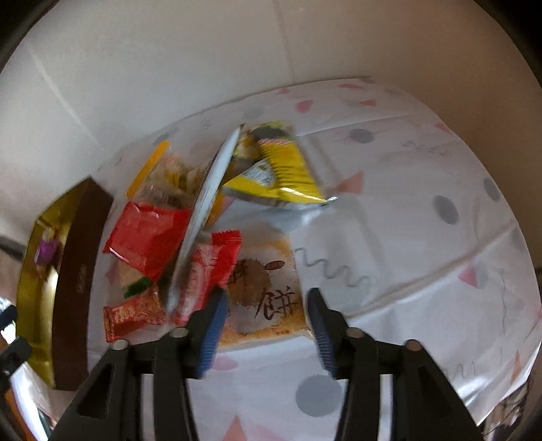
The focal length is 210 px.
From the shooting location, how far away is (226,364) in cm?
10.6

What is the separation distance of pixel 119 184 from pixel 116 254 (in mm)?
151

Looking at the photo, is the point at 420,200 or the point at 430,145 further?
the point at 430,145

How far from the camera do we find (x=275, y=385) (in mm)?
96

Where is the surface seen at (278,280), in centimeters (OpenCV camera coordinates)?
(0.7, 2.8, 12.5)

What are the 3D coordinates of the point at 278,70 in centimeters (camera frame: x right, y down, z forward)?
(1.8, -25.3, 25.1)

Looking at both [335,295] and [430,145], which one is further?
[430,145]

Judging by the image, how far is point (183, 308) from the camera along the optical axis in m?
0.114

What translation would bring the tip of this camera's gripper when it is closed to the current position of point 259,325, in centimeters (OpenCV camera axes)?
(-0.5, 1.8, -1.5)

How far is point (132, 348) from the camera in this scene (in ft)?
0.202

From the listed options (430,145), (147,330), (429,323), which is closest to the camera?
(429,323)

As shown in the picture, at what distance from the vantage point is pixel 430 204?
0.413 feet

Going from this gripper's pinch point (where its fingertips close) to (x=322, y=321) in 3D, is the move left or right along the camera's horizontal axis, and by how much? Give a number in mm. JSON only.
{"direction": "right", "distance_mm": 24}

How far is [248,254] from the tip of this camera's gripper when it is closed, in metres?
0.027

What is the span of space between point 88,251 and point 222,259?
0.180m

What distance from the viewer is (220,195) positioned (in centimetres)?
16.5

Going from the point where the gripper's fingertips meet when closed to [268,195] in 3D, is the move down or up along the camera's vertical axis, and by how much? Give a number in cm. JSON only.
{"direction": "up", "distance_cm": 6.1}

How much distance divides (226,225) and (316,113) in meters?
0.158

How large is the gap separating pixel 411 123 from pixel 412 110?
0.133 feet

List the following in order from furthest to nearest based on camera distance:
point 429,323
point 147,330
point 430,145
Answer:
point 430,145 → point 147,330 → point 429,323

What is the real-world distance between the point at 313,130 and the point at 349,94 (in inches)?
4.04

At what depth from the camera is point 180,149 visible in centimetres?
21.2

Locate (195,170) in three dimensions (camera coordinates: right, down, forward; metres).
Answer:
(-0.057, -0.050, 0.155)

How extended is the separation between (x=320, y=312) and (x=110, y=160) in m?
0.375

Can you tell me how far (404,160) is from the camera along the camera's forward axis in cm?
14.8

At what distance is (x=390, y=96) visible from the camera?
0.655 feet

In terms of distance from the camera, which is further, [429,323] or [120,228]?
[120,228]
